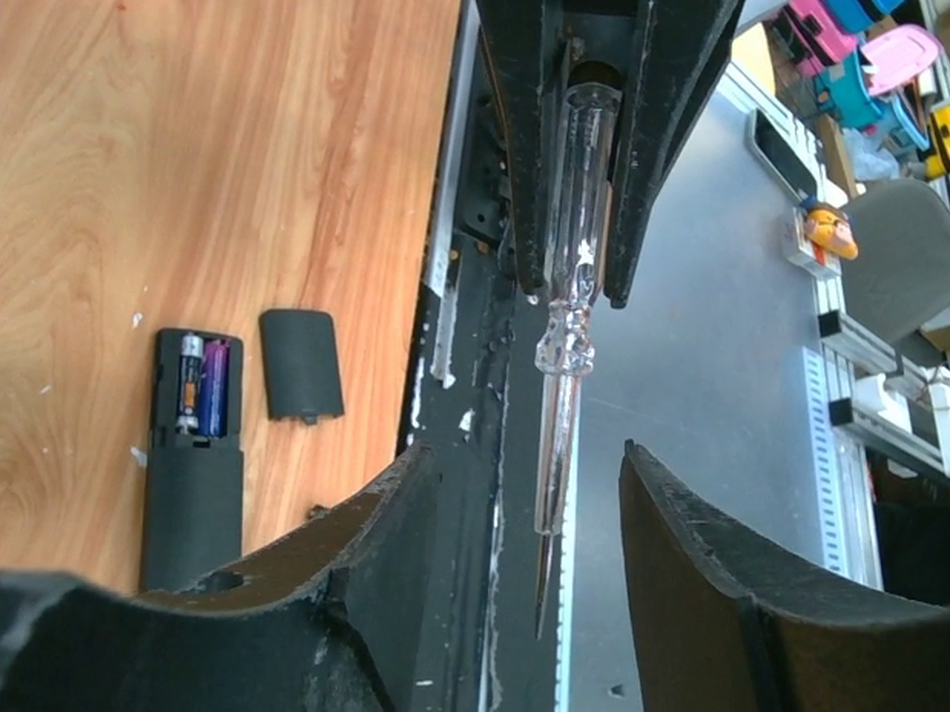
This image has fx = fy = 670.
1. What is the separation between the fingertips and the screwdriver? Reply in plain English.
Right now, the screwdriver is 56 mm from the gripper tips.
